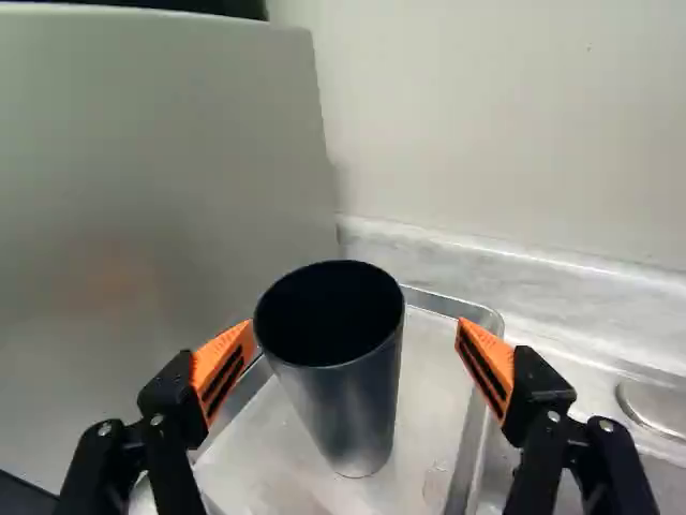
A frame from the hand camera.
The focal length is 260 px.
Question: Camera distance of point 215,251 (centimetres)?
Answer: That's 21.8 cm.

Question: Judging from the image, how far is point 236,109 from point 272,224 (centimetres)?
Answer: Roughly 10.4 cm in a straight line.

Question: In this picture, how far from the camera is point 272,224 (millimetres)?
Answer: Roughly 268 mm.

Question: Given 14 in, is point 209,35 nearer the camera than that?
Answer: Yes.

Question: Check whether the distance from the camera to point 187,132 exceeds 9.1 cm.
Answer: Yes.

